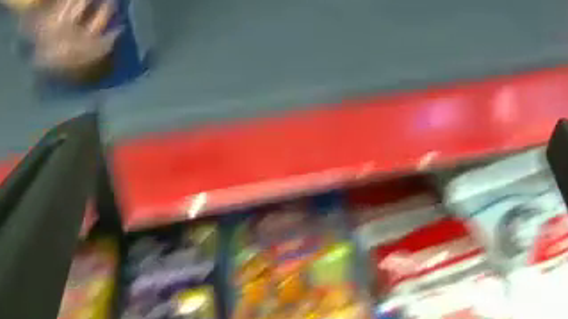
Q1. quick q: pixel (519, 52) under 20cm from the cam? Yes or no?
A1. No

Q2. Which of pixel (412, 229) and pixel (105, 45) is at the greater distance from the camera? Reply in plain English.
A2. It's pixel (412, 229).

Q3. How do pixel (232, 52) and pixel (77, 307) compare, which is closer to the camera? Reply in plain English.
A3. Pixel (232, 52) is the nearer one.

